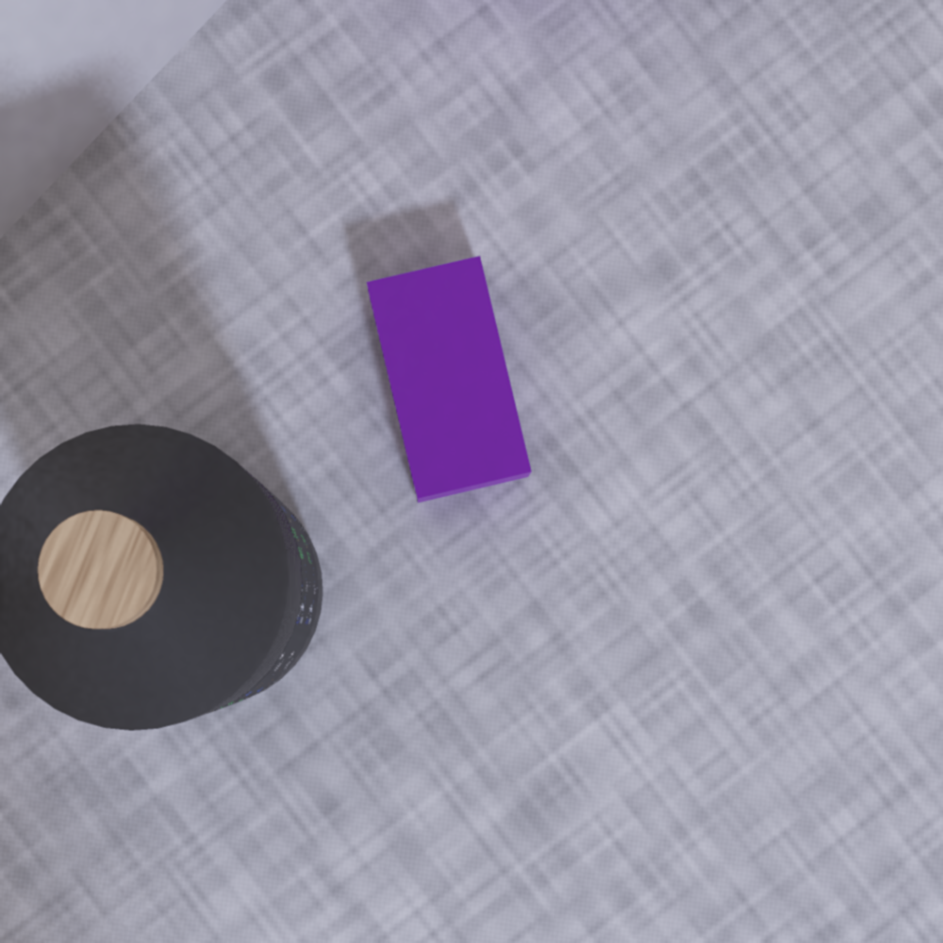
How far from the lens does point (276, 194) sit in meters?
0.928

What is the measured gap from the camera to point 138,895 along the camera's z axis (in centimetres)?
90.9

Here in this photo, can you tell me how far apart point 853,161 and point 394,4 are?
19.0cm

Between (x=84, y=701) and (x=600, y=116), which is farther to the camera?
(x=600, y=116)

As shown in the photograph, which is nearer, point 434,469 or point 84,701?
point 84,701

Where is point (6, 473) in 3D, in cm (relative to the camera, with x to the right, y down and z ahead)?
(-17.9, 0.1, 91.9)

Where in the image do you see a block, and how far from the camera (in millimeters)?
(449, 379), 894 millimeters

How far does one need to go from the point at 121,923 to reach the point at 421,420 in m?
0.223

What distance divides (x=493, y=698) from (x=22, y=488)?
0.938 feet

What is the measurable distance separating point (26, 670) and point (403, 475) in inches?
10.70

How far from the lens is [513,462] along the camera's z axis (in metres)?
0.893

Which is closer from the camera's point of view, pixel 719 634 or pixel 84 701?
pixel 84 701

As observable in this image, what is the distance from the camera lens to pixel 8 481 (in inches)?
36.18

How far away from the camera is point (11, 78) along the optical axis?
2.588ft

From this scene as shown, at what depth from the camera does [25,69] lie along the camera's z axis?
0.794m

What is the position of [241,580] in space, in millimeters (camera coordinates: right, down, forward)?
(-64, 30, 664)

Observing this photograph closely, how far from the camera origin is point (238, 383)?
92.3cm

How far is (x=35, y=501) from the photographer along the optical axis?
665mm
